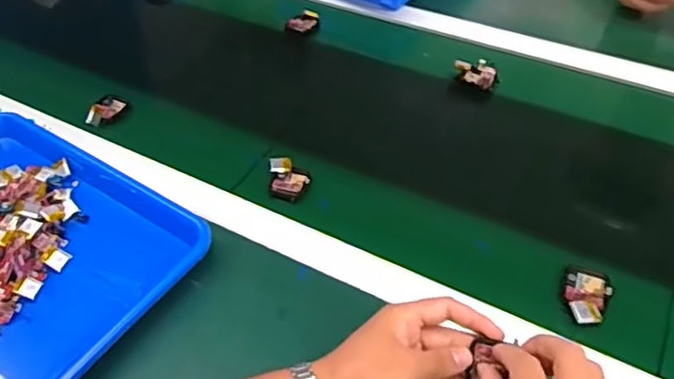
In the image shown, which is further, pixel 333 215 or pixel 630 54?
pixel 630 54

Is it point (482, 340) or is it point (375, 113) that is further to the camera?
point (375, 113)

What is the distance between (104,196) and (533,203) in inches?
34.75

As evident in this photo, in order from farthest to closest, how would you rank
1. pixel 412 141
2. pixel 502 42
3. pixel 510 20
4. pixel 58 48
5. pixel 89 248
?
pixel 58 48, pixel 412 141, pixel 510 20, pixel 502 42, pixel 89 248

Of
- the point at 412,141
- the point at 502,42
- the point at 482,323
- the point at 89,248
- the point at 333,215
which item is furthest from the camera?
the point at 412,141

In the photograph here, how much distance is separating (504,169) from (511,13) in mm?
375

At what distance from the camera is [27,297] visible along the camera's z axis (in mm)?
508

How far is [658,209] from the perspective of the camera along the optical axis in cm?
114.3

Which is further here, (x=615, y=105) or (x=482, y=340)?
(x=615, y=105)

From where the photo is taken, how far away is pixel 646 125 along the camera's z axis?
1.188 m

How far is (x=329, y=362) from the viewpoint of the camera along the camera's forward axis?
0.429m

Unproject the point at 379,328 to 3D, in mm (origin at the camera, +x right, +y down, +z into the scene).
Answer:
(29, 101, 446)

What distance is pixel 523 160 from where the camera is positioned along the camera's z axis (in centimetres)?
124.1

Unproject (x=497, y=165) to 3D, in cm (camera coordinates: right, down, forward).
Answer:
(31.3, -4.7, 126.6)

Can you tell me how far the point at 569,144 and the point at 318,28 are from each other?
580 mm

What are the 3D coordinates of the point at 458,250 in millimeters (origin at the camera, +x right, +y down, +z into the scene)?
(115, 60, 610)

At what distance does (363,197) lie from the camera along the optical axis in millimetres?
622

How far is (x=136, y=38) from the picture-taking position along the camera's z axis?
207.9 cm

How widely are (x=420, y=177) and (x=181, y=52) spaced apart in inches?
47.21

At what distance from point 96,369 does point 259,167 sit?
0.259 meters

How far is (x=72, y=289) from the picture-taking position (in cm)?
52.8

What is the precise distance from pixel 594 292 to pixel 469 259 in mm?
109

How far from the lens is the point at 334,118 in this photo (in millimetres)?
1428
